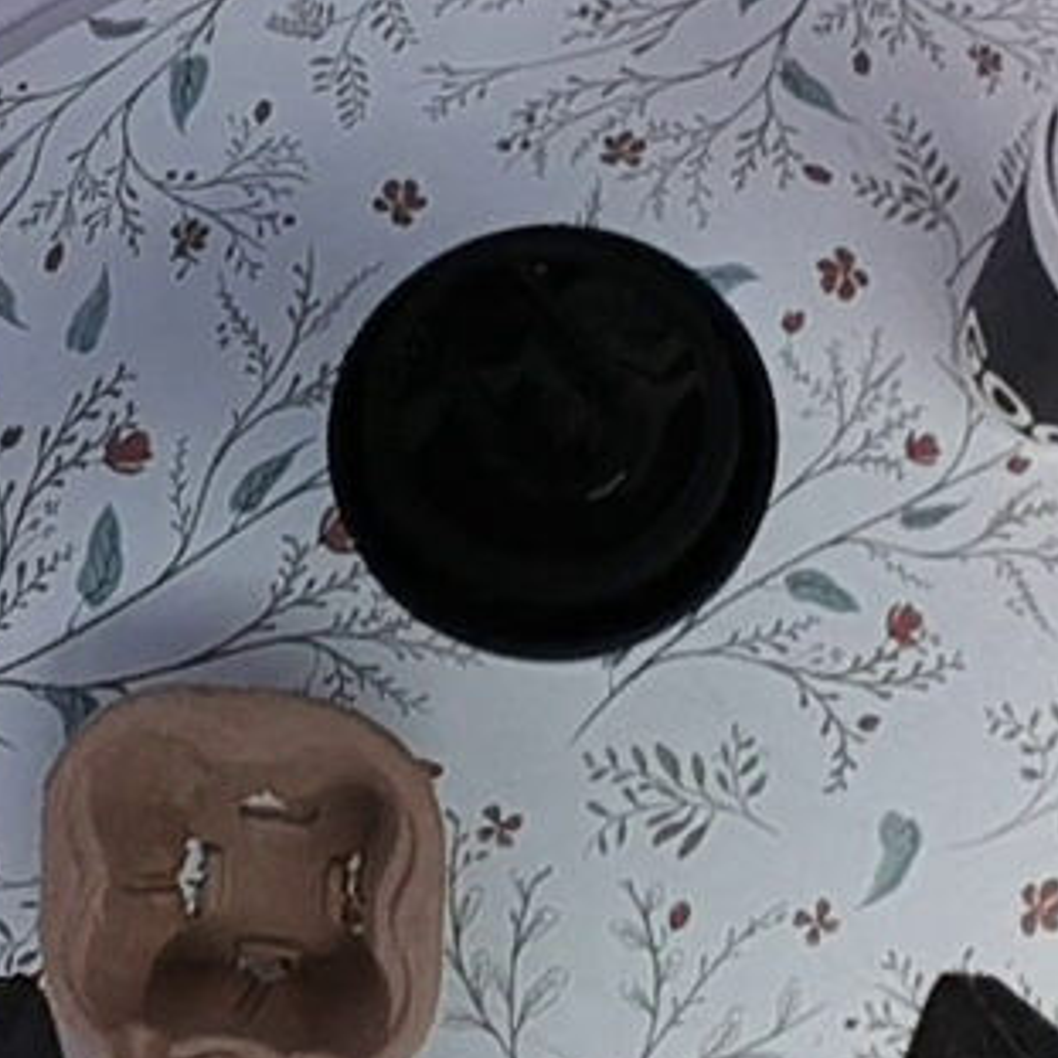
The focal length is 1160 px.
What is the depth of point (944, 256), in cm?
34.7
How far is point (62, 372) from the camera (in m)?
0.359
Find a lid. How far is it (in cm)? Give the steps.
Pixel: (556, 440)
Endpoints: (353, 542), (752, 343)
Apparent size = √((752 − 353)² + (542 − 343)²) = 446 px
Real size ≈ 8.7 cm
Depth = focal length × real size / apparent size = 1160 × 8.7 / 446 = 22.6 cm
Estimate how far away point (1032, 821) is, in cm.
29.6
